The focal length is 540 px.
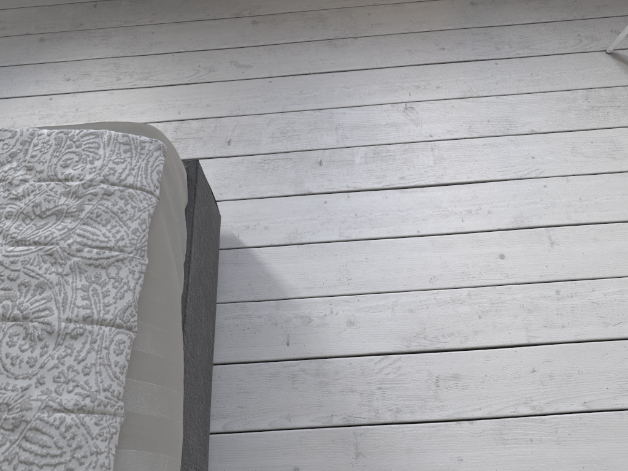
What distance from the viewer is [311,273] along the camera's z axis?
155cm

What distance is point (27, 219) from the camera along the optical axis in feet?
3.23

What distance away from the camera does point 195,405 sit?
1.20 metres

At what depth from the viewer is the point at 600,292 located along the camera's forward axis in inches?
57.7

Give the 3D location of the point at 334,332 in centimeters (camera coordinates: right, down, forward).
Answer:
(6, 26, 146)

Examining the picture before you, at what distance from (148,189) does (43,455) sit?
0.49 m

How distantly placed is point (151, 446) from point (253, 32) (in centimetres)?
164

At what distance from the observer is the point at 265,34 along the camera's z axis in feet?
6.81

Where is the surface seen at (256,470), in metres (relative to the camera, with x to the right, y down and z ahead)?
(-0.14, 0.56, 1.30)

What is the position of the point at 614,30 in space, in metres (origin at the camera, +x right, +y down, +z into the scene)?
(1.09, -0.73, 1.96)

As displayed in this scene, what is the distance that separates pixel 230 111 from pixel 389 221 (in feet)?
2.29

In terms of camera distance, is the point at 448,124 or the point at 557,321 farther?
the point at 448,124

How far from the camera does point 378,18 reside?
2.08m

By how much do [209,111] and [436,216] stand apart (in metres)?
0.86

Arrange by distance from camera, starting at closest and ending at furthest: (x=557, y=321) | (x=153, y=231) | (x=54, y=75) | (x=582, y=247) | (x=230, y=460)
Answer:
(x=153, y=231) → (x=230, y=460) → (x=557, y=321) → (x=582, y=247) → (x=54, y=75)

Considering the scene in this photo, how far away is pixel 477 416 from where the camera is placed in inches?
52.3

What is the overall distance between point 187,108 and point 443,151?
0.89 m

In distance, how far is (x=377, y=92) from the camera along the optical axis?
1884 millimetres

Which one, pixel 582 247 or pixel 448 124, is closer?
pixel 582 247

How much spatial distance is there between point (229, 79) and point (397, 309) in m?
1.05

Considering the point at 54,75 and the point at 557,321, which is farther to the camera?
the point at 54,75

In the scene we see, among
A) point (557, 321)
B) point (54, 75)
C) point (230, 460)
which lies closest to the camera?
point (230, 460)

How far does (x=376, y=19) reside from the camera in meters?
2.07
